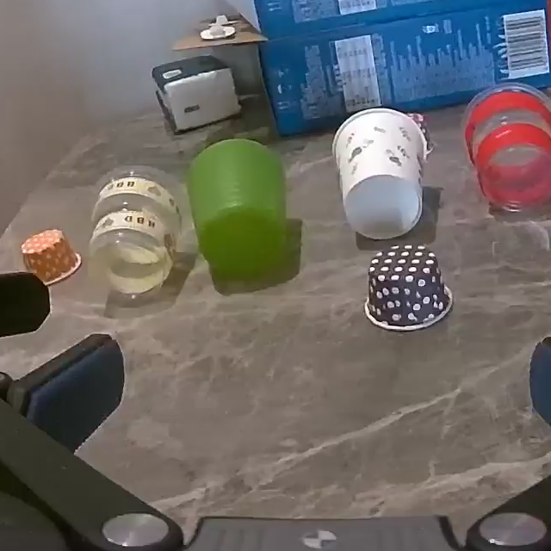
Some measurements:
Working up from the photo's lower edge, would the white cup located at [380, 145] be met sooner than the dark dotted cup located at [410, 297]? No.
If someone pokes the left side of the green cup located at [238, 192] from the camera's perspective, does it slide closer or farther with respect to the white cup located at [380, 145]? Closer.
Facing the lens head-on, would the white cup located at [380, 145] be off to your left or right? Left.
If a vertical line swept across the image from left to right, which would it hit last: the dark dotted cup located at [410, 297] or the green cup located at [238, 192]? The dark dotted cup.
